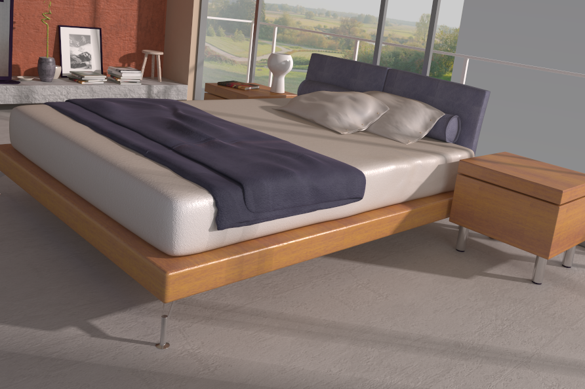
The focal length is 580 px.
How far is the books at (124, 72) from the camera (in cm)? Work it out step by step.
Opposite edges: (107, 71), (141, 73)
Real span ≈ 37.9 cm
Apparent span = sqrt((141 - 107)^2 + (73 - 71)^2) = 34 px
Distance = focal length * real span / apparent span = 580 * 37.9 / 34 = 646.5 cm
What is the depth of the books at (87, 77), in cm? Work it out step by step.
Opposite edges: (68, 75), (106, 78)
Real span ≈ 40.2 cm
Apparent span = sqrt((106 - 68)^2 + (78 - 75)^2) = 38 px
Distance = focal length * real span / apparent span = 580 * 40.2 / 38 = 613.6 cm
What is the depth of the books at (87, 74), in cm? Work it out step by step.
Opposite edges: (68, 75), (106, 76)
Real span ≈ 40.8 cm
Apparent span = sqrt((106 - 68)^2 + (76 - 75)^2) = 38 px
Distance = focal length * real span / apparent span = 580 * 40.8 / 38 = 622.7 cm
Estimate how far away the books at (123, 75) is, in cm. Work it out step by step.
Opposite edges: (108, 75), (141, 75)
Real span ≈ 36.7 cm
Apparent span = 141 - 108 = 33 px
Distance = focal length * real span / apparent span = 580 * 36.7 / 33 = 645.0 cm
